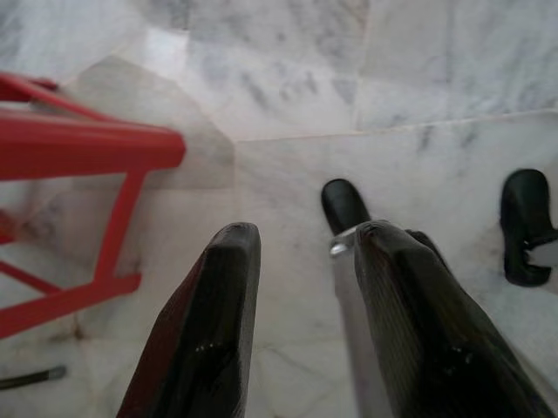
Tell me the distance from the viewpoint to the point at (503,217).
59.5 cm
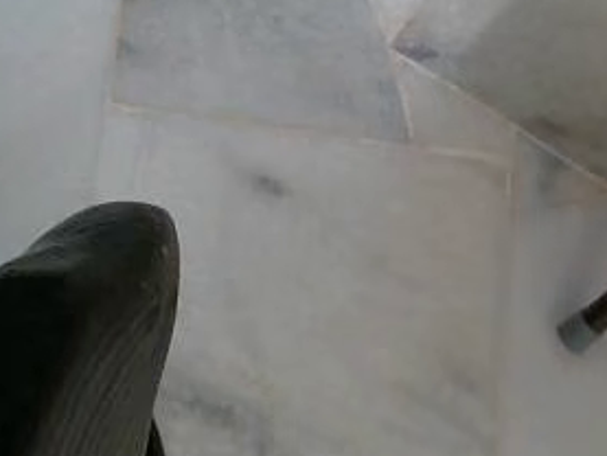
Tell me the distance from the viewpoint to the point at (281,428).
69.4 cm
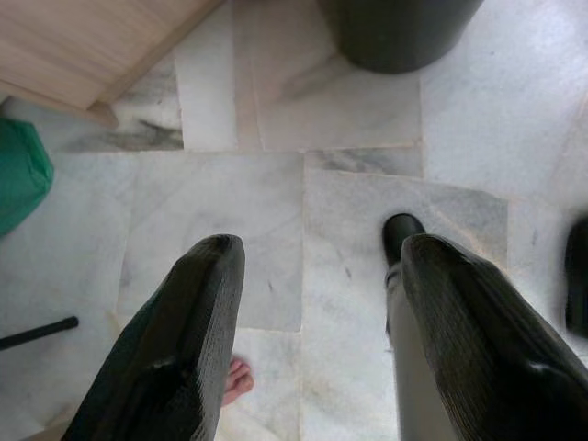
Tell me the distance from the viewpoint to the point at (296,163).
67.6 cm
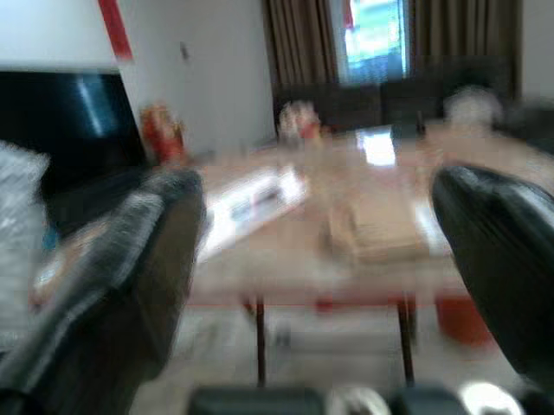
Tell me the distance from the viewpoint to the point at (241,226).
55.2 cm
